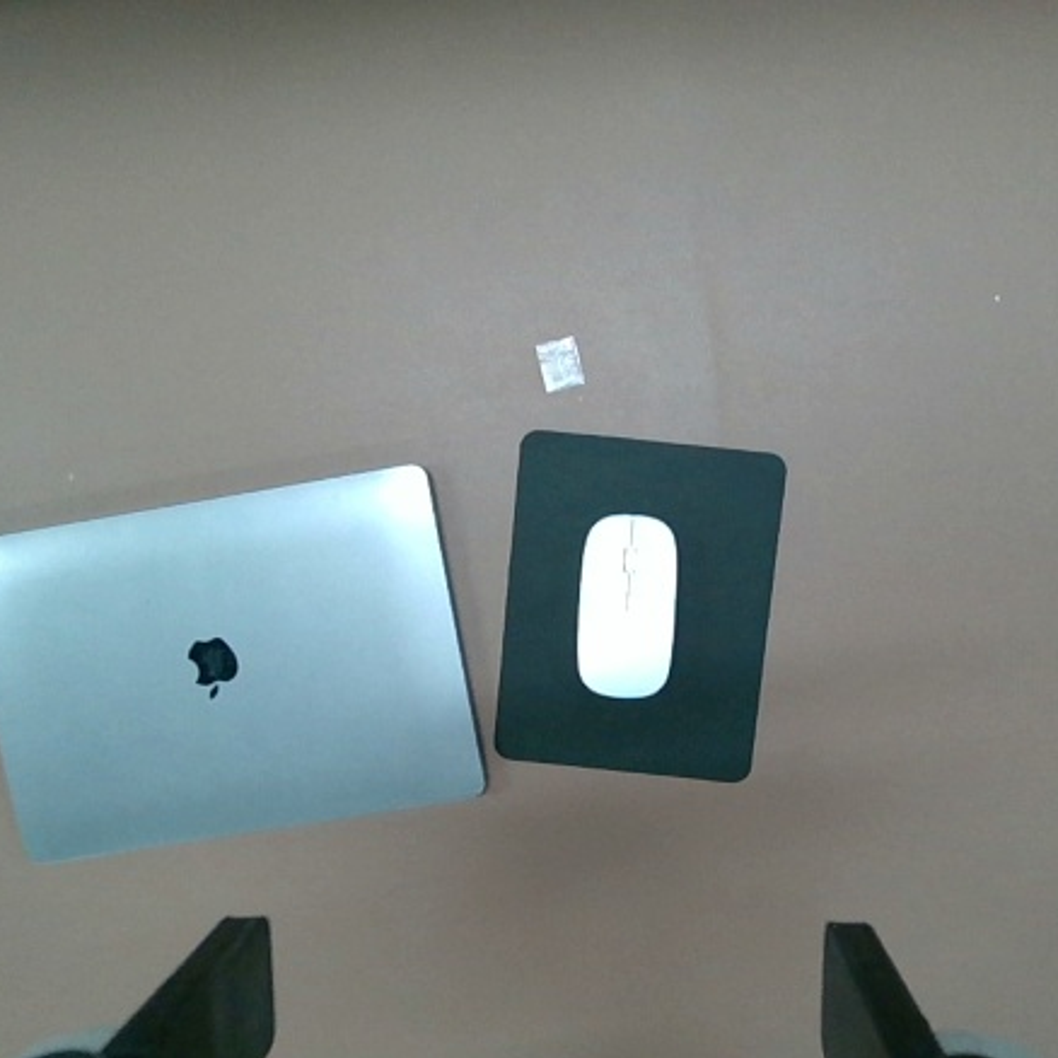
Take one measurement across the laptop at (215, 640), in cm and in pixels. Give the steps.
True size ~ 20.8 cm
Opposite edges: (191, 502), (248, 828)
Apparent size = sqrt((248 - 191)**2 + (828 - 502)**2) = 331 px
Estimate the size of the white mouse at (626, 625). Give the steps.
True size ~ 11.3 cm
Opposite edges: (626, 515), (626, 696)
Apparent size = 696 - 515 = 181 px
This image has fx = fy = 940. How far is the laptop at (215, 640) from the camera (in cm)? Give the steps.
Distance from the camera = focal length * true size / apparent size = 940 * 20.8 / 331 = 59.1 cm
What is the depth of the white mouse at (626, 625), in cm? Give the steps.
Distance from the camera = focal length * true size / apparent size = 940 * 11.3 / 181 = 58.7 cm
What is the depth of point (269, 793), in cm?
58.8
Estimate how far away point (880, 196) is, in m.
0.553
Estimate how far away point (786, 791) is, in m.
0.593
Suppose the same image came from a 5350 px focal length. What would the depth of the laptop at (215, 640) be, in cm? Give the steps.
Distance from the camera = focal length * true size / apparent size = 5350 * 20.8 / 331 = 336.2 cm
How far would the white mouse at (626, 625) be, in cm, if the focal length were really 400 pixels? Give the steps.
Distance from the camera = focal length * true size / apparent size = 400 * 11.3 / 181 = 25.0 cm
